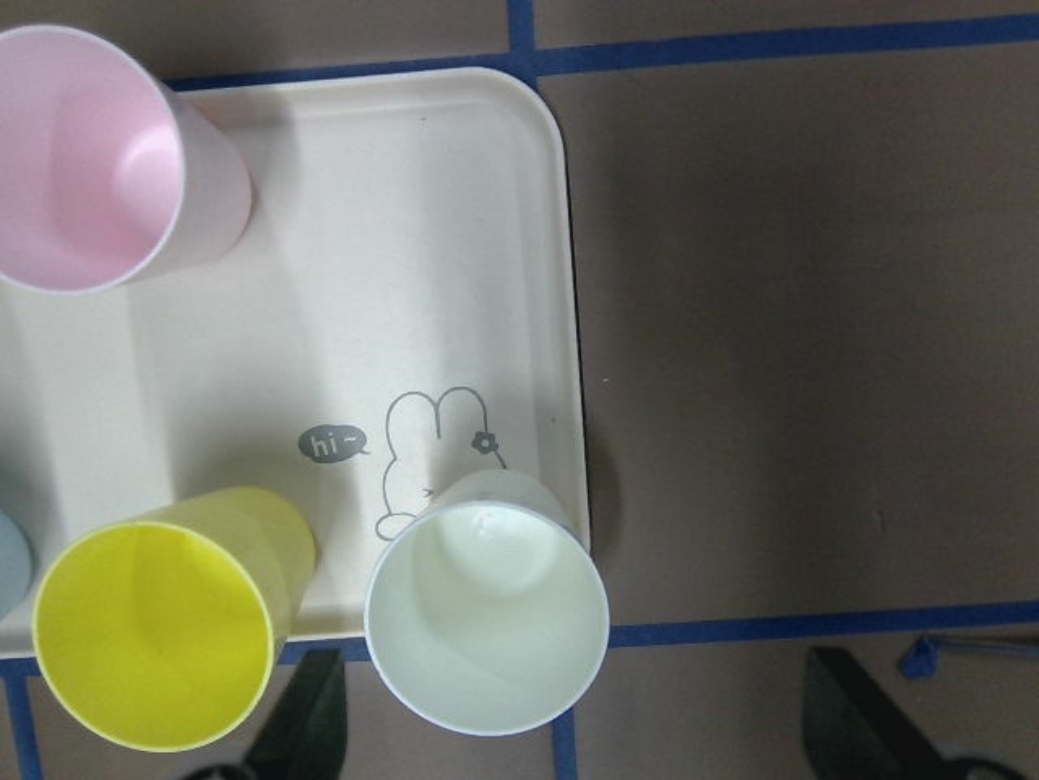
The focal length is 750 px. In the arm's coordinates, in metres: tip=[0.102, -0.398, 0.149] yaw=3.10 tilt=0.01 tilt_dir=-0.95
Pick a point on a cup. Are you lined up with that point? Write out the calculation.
Cup: pixel (164, 616)
Spot straight below the gripper: (559, 498)
Offset right in the image ≈ -0.152 m
Offset up in the image ≈ -0.036 m
Image right, in the arm's axes = (cos(yaw), sin(yaw)) = (cos(3.10), sin(3.10)) = (-0.999, 0.042)
Image up, in the arm's axes = (-sin(yaw), cos(yaw)) = (-0.042, -0.999)
Move = offset right · image right + offset up · image up = -0.152 · (-0.999, 0.042) + (-0.036) · (-0.042, -0.999) = (0.153, 0.030) m
New position = tip + move = (0.102, -0.398) + (0.153, 0.030) = (0.255, -0.368) m
Length of the move = √(0.153² + 0.030²) = 0.156 m
Lined up (within 0.02 m)? 0.156 ≥ 0.02, so no
